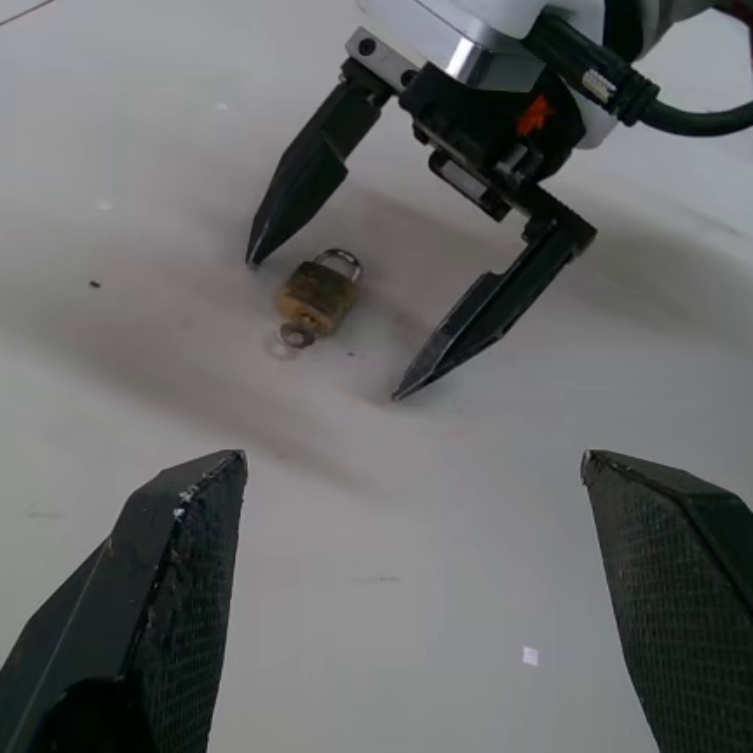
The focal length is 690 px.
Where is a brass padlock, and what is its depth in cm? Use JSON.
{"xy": [314, 300], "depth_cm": 23.5}
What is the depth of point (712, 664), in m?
0.069
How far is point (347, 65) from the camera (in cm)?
23.3
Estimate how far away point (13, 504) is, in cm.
17.4
